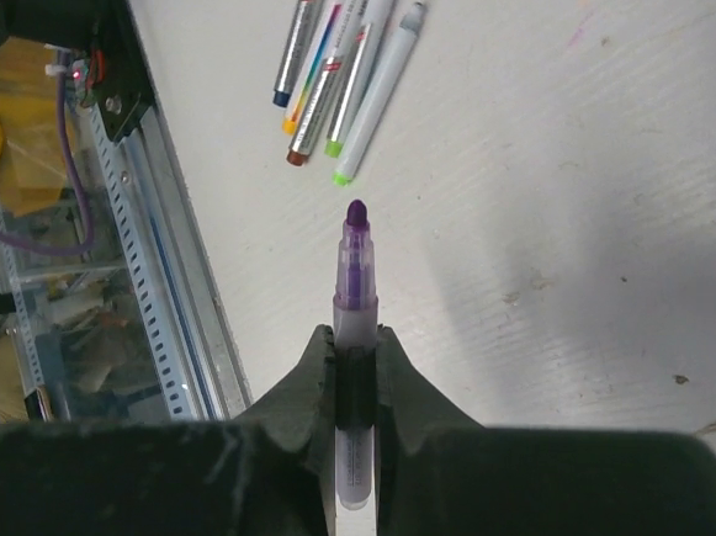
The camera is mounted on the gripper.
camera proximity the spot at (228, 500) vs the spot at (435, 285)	The spot at (228, 500)
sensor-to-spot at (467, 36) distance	18.4 centimeters
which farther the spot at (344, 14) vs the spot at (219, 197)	The spot at (219, 197)
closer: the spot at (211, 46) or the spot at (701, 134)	The spot at (701, 134)
